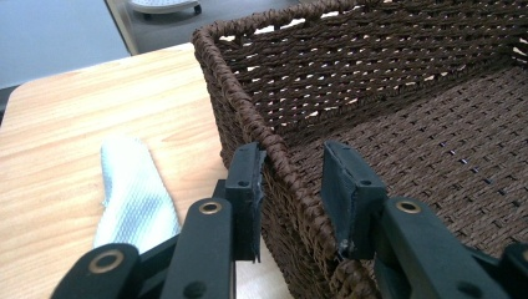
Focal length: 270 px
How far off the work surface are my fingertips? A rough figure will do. about 0.11 meters
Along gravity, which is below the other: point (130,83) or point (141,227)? point (130,83)
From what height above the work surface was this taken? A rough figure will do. about 0.20 meters
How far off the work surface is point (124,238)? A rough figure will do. about 0.03 meters
